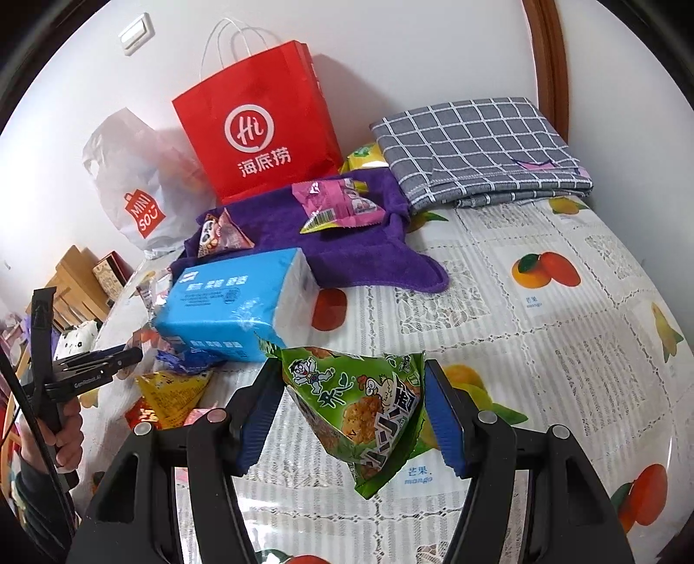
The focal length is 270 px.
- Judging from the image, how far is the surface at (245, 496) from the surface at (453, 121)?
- 0.558 m
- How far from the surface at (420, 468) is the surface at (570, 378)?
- 0.130 m
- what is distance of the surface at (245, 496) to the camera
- 0.142 m
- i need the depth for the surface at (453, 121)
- 0.366 m
